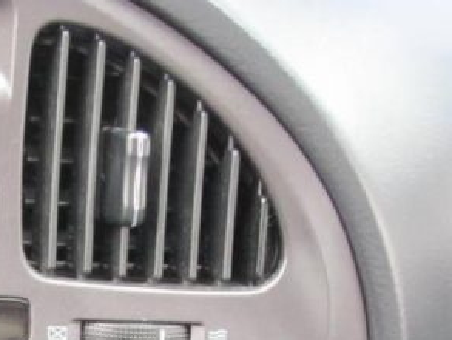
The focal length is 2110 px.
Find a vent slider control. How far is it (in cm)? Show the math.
Location: (134, 334)
Endpoints: (80, 334), (188, 336)
Apparent span = sqrt((188 - 80)**2 + (336 - 334)**2) = 108 px
True span ~ 3.8 cm
Depth = focal length * true span / apparent span = 2110 * 3.8 / 108 = 74.2 cm
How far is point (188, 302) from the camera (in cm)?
74.3
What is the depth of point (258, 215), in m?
0.750
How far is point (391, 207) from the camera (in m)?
0.748
